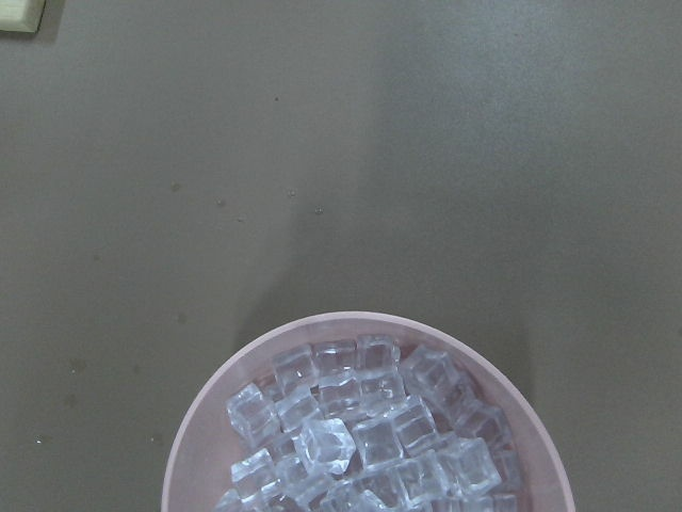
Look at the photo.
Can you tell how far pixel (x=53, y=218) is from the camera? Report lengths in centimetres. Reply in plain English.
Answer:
The camera sees pixel (x=53, y=218) at a depth of 40.1 cm.
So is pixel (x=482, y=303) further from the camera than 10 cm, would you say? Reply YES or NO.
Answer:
YES
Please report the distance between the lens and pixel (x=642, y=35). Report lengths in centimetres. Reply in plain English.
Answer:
From the viewpoint of this photo, pixel (x=642, y=35) is 32.9 cm away.
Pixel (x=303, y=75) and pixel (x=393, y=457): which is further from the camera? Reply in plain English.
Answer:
Between pixel (x=303, y=75) and pixel (x=393, y=457), the object deeper in the scene is pixel (x=303, y=75).
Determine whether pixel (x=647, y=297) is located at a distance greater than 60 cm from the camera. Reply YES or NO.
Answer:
NO
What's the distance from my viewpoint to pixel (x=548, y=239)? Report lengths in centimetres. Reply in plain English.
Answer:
As far as I can tell, pixel (x=548, y=239) is 32.6 cm from the camera.
